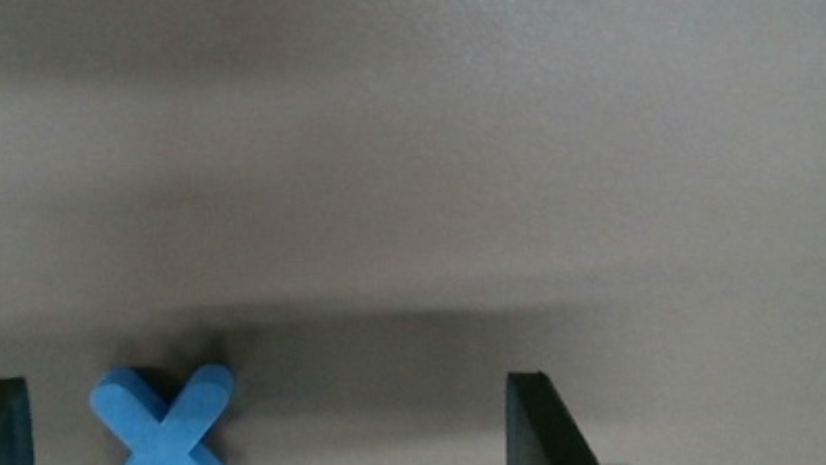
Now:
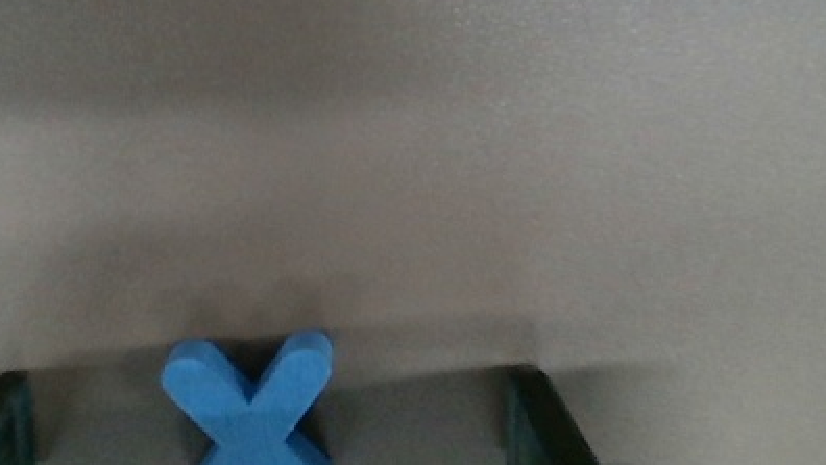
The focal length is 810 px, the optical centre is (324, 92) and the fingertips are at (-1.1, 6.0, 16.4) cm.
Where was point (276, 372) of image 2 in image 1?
[183, 399]
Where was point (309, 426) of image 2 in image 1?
[212, 439]
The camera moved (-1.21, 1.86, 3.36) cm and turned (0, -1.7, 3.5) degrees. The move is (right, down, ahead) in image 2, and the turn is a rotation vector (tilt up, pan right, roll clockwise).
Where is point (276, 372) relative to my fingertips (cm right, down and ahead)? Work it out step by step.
Same point in image 1: (183, 399)
Lens distortion: small
Corrected for the turn = (183, 399) rotated by (0, 1.7, -3.5) degrees = (227, 405)
Disparity in x = 227 − 276 = -49 px
Pixels from centre = 227 − 324 = -97 px
Depth = (focal length × move right − pixels from centre × move ahead) ÷ disparity = (810 × (-1.21) − (-97) × 3.36) ÷ (-49) = (-980.1 − (-325.92)) ÷ (-49) = -654.18 ÷ (-49) = 13.4 cm
Right of the camera = (x − centre x) × depth ÷ focal length = (276 − 324) × 13.4 ÷ 810 = -0.8 cm
Down from the camera = (y − centre y) × depth ÷ focal length = (372 − 92) × 13.4 ÷ 810 = 4.6 cm
From the fingertips = (right, down, depth) − fingertips = (-0.8, 4.6, 13.4) − (-1.1, 6.0, 16.4) = (0.3, -1.4, -3.0) cm
If I closed now, would that point be between the fingertips? maybe
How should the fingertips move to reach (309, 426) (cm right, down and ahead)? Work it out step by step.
Same point in image 1: (212, 439)
Lens distortion: small
Corrected for the turn = (212, 439) rotated by (0, 1.7, -3.5) degrees = (258, 443)
Disparity in x = 258 − 309 = -51 px
Pixels from centre = 258 − 324 = -66 px
Depth = (focal length × move right − pixels from centre × move ahead) ÷ disparity = (810 × (-1.21) − (-66) × 3.36) ÷ (-51) = (-980.1 − (-221.76)) ÷ (-51) = -758.34 ÷ (-51) = 14.9 cm
Right of the camera = (x − centre x) × depth ÷ focal length = (309 − 324) × 14.9 ÷ 810 = -0.3 cm
Down from the camera = (y − centre y) × depth ÷ focal length = (426 − 92) × 14.9 ÷ 810 = 6.1 cm
From the fingertips = (right, down, depth) − fingertips = (-0.3, 6.1, 14.9) − (-1.1, 6.0, 16.4) = (0.8, 0.1, -1.5) cm
If I closed now, would that point be between the fingertips? yes
